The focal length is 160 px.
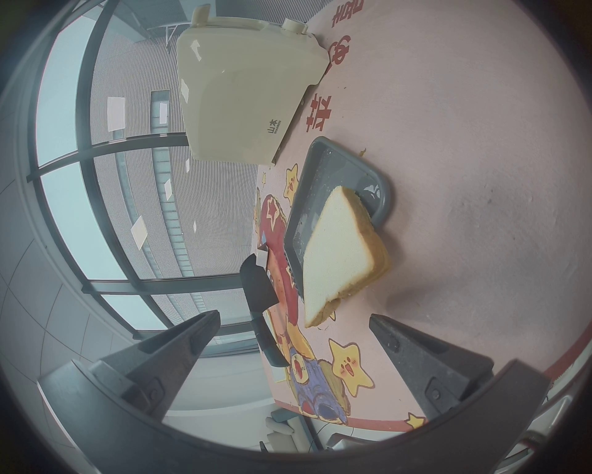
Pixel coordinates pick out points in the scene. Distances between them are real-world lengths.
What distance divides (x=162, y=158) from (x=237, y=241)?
964mm

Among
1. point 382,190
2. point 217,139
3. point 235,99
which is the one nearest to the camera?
point 382,190

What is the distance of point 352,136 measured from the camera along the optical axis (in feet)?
0.376

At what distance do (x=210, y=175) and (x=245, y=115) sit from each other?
106.1 cm

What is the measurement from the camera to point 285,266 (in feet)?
0.905

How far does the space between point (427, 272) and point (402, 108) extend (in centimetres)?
9.9

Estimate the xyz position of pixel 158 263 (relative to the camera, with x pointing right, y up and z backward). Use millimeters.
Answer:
(-1411, -275, -1318)

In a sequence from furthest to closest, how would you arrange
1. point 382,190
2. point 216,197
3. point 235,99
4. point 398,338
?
point 216,197
point 235,99
point 382,190
point 398,338

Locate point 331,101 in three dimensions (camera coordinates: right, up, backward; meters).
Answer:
(0.037, 0.138, -0.133)

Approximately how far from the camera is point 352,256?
84mm

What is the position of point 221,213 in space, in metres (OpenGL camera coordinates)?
(-0.624, 0.192, -1.264)

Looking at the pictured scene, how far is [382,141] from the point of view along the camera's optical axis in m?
0.091

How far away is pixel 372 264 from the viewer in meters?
0.071

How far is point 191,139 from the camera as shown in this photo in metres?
0.195

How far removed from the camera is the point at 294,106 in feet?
0.570

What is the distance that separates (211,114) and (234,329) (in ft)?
10.318

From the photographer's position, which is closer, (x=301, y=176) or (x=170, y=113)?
(x=301, y=176)

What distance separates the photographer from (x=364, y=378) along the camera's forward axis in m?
0.105

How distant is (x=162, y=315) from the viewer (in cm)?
174.8

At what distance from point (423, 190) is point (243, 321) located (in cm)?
312.1

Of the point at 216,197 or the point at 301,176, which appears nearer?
the point at 301,176

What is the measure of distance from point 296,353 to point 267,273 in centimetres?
20.2

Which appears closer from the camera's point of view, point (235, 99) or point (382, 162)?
point (382, 162)
